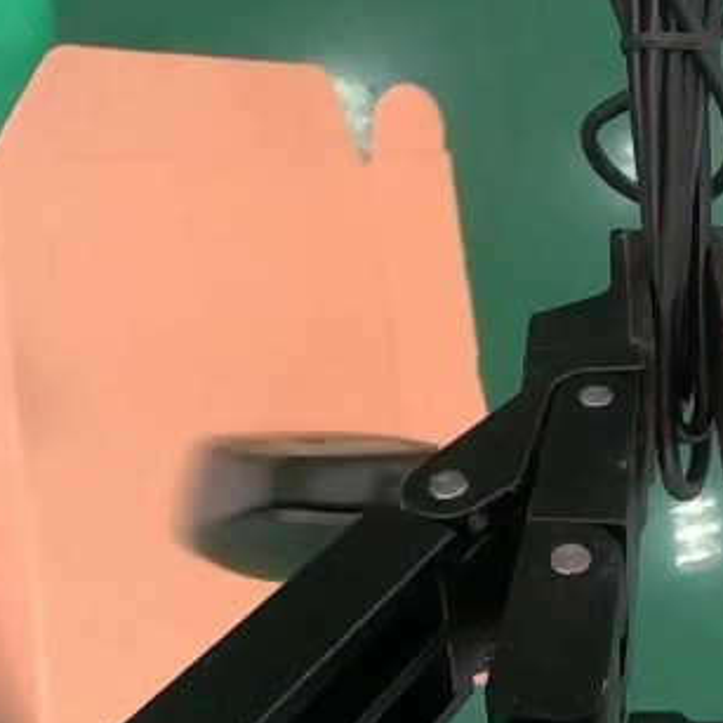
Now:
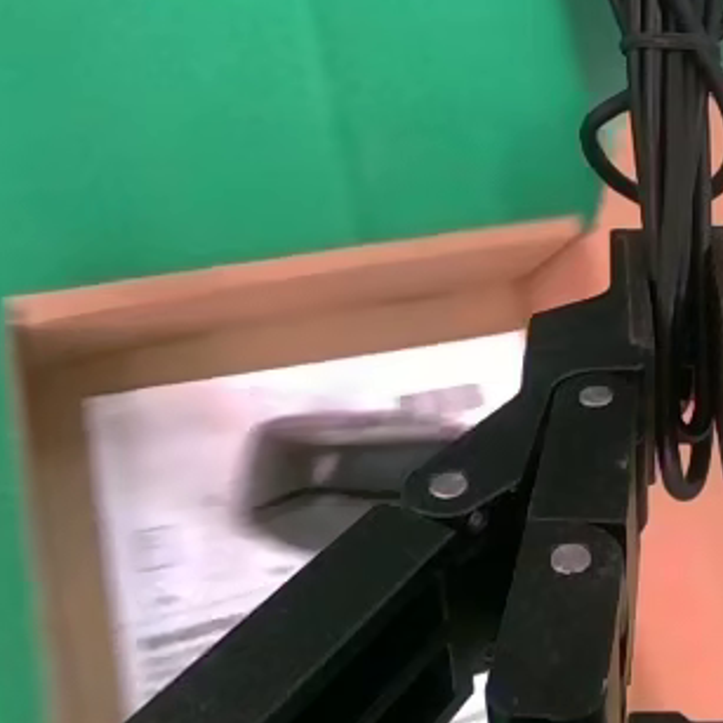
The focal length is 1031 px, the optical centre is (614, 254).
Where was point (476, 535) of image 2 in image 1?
on the gripper
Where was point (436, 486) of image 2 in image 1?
on the gripper
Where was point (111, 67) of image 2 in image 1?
out of view
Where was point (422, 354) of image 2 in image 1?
out of view
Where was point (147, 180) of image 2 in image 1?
out of view
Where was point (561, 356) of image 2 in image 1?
on the gripper
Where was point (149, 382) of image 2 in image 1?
out of view
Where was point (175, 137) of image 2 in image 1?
out of view
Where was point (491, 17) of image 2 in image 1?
out of view
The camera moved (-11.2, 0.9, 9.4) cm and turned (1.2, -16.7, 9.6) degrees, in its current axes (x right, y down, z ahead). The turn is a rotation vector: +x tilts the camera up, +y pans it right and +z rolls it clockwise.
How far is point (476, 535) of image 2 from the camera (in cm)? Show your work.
In image 1: it moves with the camera, so can't triangulate
Depth by eye ≈ 9.8 cm
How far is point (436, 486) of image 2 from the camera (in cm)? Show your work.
In image 1: it moves with the camera, so can't triangulate
Depth by eye ≈ 10.1 cm
